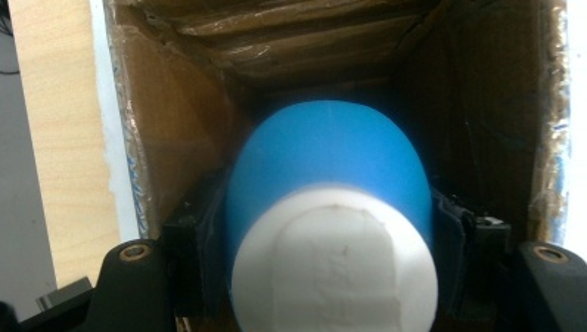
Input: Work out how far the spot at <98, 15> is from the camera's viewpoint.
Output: I'd estimate 10.5 in.
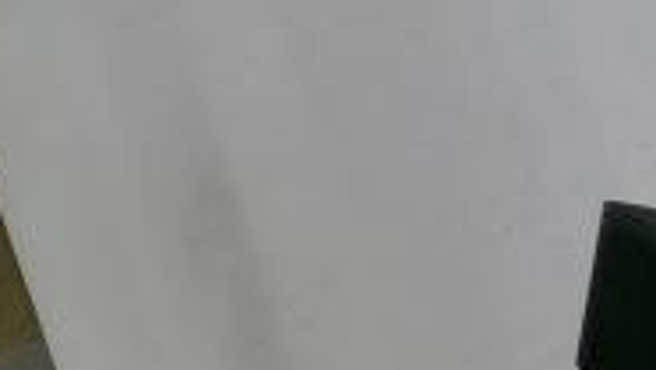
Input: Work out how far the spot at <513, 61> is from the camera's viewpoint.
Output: I'd estimate 9.8 in.
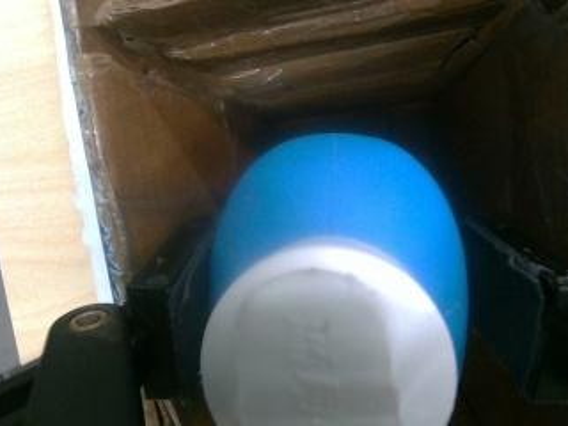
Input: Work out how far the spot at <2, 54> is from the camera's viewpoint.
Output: I'd estimate 11.1 in.
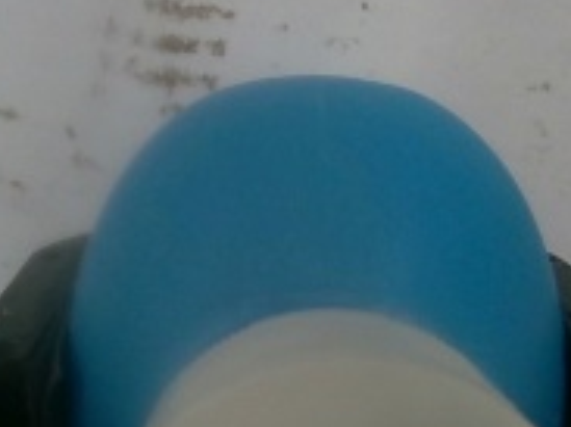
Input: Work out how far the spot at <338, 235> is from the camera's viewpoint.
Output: I'd estimate 3.0 in.
